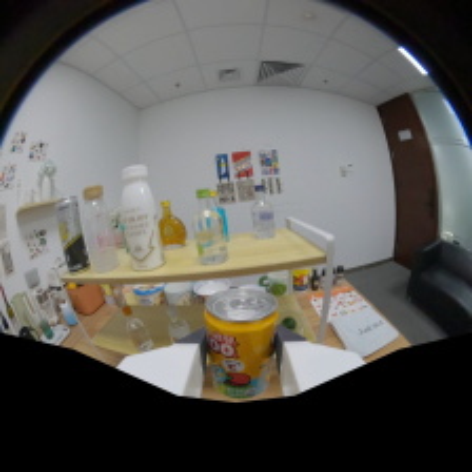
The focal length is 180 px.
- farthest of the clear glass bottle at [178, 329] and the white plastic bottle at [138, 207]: clear glass bottle
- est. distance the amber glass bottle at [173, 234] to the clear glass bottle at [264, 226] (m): 0.167
